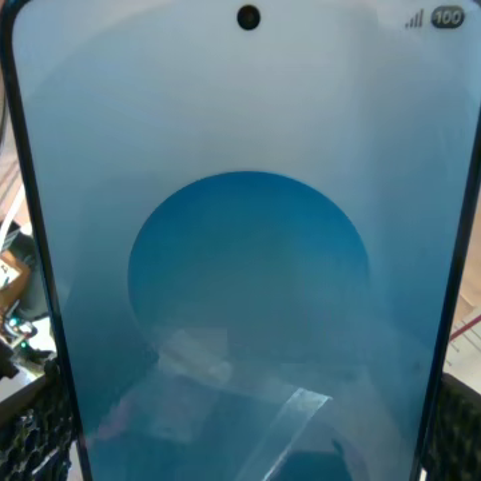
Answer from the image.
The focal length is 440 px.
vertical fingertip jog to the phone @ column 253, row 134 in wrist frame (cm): up 5.7
